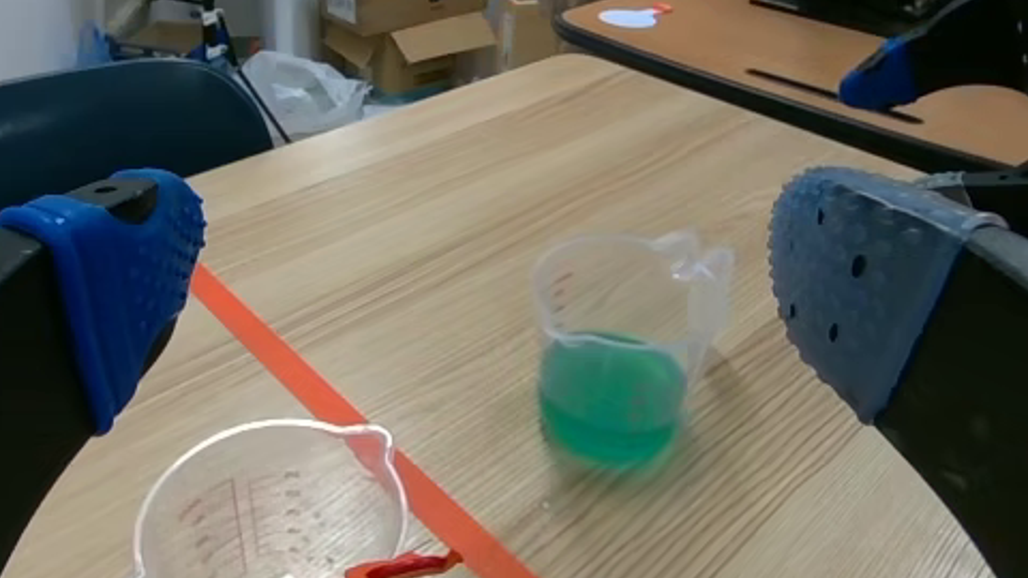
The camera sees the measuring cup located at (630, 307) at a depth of 438 millimetres.
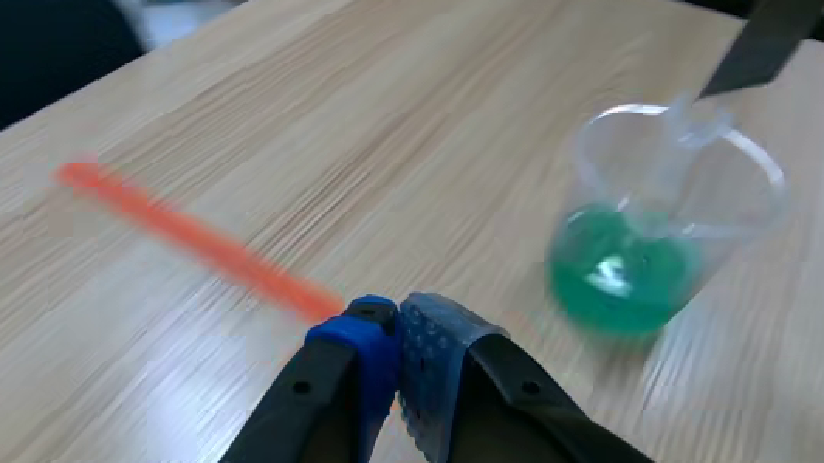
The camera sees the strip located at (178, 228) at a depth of 356 millimetres.
